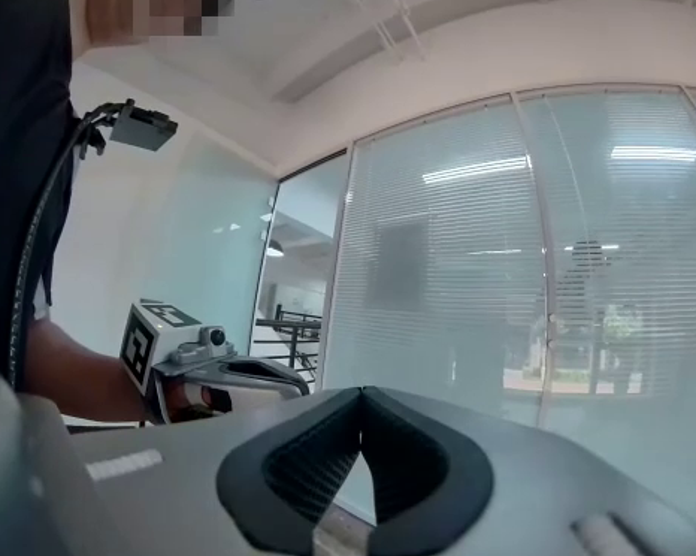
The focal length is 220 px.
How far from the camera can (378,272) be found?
3.831 feet

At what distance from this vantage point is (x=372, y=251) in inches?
48.00

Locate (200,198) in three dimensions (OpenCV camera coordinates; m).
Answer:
(-1.184, -0.636, 1.599)

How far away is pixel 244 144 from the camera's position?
1969 mm

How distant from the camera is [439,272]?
0.973m

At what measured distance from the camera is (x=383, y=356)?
1042 millimetres

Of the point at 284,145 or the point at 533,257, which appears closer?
the point at 533,257

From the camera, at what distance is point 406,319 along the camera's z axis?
3.341 feet

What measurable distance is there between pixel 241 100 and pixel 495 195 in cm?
259.7

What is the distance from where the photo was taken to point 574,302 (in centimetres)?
59.5

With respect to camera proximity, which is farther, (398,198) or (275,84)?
(275,84)

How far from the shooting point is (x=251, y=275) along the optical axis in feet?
6.174

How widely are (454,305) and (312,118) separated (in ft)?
7.321

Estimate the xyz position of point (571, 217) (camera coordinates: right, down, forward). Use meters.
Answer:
(0.895, -0.251, 0.648)

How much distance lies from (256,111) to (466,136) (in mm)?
2239

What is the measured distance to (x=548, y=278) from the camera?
66.4cm

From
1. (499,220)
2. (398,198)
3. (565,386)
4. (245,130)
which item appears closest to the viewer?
(565,386)

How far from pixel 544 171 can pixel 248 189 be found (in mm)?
2158

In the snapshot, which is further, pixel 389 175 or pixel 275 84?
pixel 275 84

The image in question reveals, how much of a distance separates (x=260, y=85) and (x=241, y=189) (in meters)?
1.396

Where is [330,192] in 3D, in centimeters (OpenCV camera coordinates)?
(-13.8, -66.4, 168.2)

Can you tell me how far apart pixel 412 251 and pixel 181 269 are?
5.244 feet

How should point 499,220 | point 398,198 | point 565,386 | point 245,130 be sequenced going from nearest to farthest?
point 565,386 < point 499,220 < point 398,198 < point 245,130
